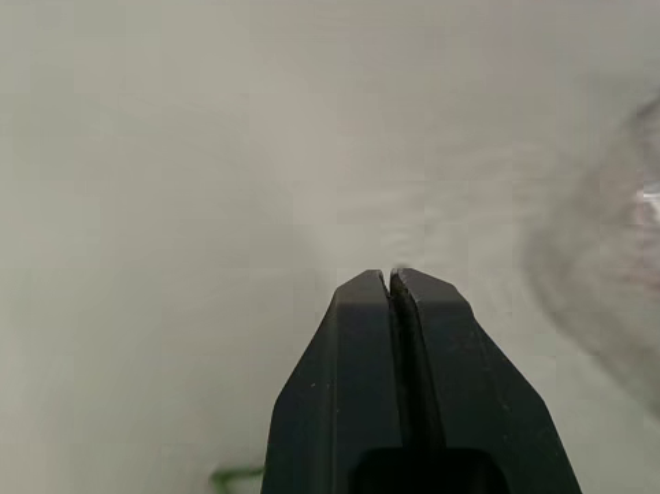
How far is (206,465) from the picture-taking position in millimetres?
139

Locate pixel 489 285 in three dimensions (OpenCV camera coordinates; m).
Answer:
(0.065, 0.015, 0.217)

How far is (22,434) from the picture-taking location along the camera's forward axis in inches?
5.11

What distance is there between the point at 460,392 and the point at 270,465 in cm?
2.4

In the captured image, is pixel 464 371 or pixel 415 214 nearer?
pixel 464 371

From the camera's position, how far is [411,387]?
2.70 inches

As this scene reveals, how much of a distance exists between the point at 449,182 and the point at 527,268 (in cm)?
5.2

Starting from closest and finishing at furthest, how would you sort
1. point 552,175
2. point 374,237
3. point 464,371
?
1. point 464,371
2. point 374,237
3. point 552,175

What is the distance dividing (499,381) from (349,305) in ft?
0.074

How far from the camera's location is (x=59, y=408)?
0.136m

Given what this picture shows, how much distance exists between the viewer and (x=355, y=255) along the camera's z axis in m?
0.201

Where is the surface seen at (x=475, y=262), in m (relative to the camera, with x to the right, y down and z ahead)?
(0.060, 0.006, 0.221)

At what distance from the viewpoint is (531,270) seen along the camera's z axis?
227 millimetres

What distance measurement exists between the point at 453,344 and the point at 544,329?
160 mm

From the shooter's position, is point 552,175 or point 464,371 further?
point 552,175

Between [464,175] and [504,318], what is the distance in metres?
0.075

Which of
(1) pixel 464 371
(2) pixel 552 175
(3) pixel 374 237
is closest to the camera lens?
(1) pixel 464 371

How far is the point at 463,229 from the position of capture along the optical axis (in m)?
0.230

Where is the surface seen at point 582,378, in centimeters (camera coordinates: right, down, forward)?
(9.7, 5.0, 20.5)

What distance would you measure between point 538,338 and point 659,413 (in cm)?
5.5

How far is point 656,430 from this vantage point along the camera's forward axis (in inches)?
7.95

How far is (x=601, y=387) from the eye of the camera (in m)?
0.205
